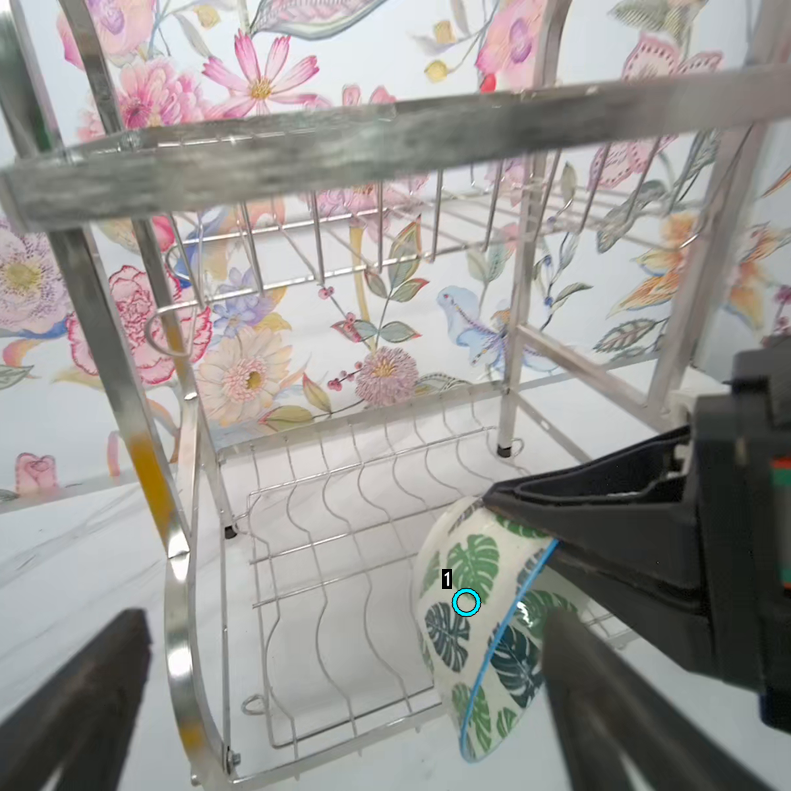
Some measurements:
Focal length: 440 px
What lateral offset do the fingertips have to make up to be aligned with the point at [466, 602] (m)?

0.045 m to the right.

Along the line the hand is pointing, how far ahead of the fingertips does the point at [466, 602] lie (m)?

Approx. 0.048 m.

